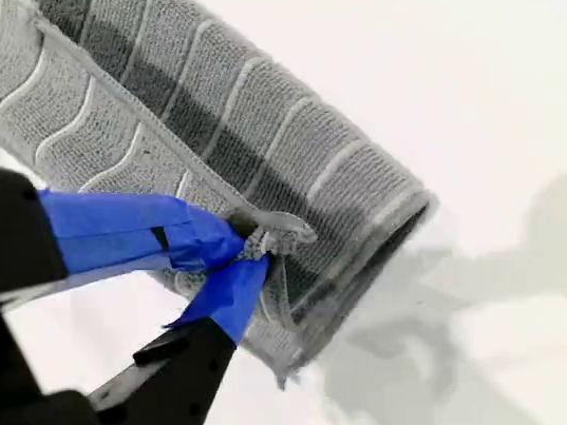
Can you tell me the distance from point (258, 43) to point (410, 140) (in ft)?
0.226

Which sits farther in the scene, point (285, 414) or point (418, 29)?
point (285, 414)

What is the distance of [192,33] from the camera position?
0.169 metres

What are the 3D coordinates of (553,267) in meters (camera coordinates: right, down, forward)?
(0.095, 0.019, 0.167)

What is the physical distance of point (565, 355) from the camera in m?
0.175

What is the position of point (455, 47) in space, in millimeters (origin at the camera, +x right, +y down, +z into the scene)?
(57, -55, 158)

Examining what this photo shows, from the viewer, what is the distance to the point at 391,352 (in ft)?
0.658

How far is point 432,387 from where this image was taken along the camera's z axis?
199 mm

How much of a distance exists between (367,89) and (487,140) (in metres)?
0.045

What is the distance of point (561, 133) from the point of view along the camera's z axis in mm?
154

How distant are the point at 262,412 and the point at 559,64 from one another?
0.190 m

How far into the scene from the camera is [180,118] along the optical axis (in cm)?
17.6

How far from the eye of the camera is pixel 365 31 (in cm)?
16.7

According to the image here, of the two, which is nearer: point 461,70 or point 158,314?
point 461,70

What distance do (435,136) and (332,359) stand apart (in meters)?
0.105

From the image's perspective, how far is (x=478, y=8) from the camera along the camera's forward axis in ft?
0.498

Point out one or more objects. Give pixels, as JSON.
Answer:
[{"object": "doubled towel", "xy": [215, 112]}]
